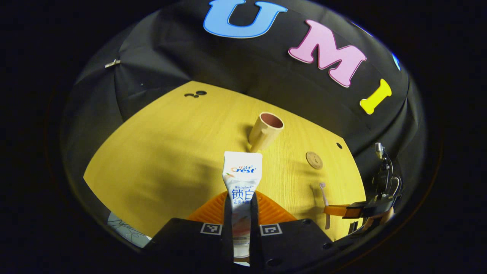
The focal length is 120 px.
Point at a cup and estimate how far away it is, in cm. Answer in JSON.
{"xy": [266, 131], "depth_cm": 28.8}
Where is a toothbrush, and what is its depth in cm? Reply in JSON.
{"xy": [322, 187], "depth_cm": 29.3}
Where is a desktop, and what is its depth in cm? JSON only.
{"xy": [163, 152], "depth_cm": 25.6}
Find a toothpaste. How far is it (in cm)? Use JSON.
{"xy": [242, 179], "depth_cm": 12.9}
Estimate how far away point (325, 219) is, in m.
0.24
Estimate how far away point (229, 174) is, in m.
0.13
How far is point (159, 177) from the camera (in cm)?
21.1
